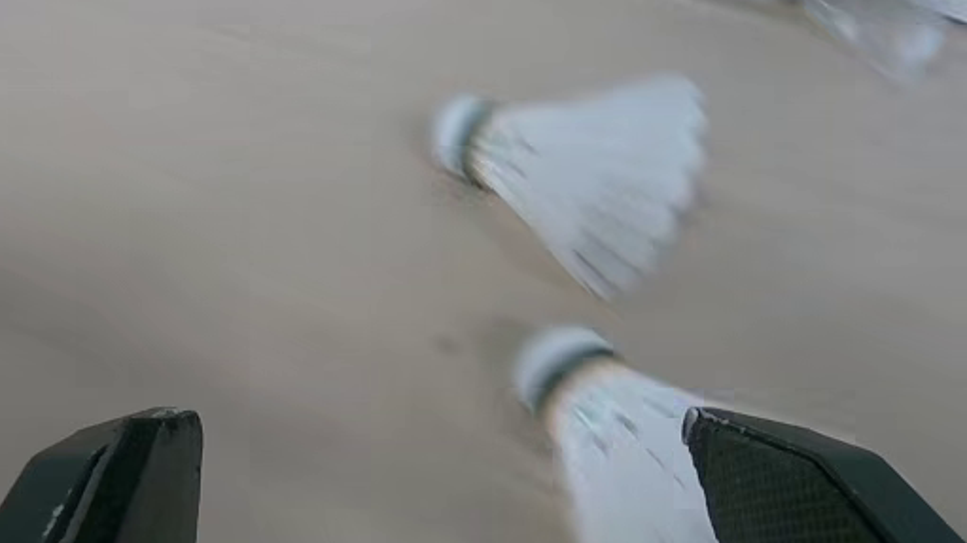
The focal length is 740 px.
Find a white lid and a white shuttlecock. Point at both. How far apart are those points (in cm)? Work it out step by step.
White lid: pixel (460, 112), depth ≈ 22.2 cm
White shuttlecock: pixel (595, 173), depth ≈ 19.8 cm
Gap across the image ≈ 4.1 cm
Depth gap = 22.2 - 19.8 = 2.4 cm
Distance = sqrt(gap across the image^2 + depth gap^2) = sqrt(4.1^2 + 2.4^2) = 4.8 cm
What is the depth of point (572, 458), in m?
0.150
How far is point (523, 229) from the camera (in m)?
0.214
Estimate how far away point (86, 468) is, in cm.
7.1
